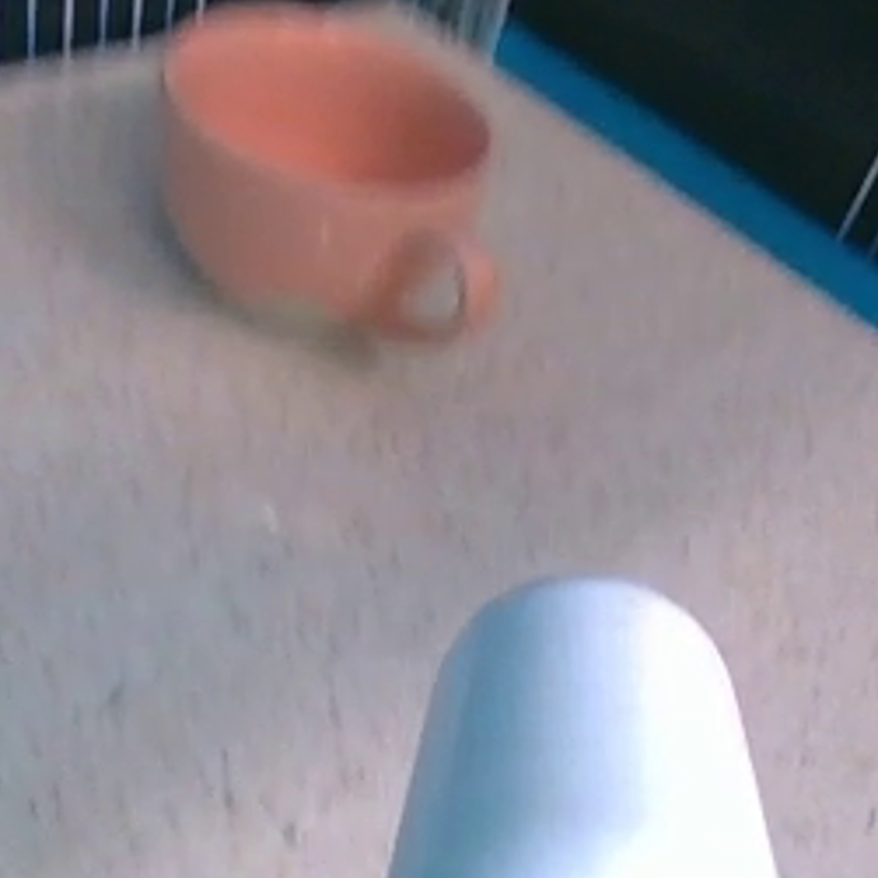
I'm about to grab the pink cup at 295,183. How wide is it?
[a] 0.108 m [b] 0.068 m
a
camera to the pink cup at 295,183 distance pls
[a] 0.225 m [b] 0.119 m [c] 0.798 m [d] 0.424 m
d
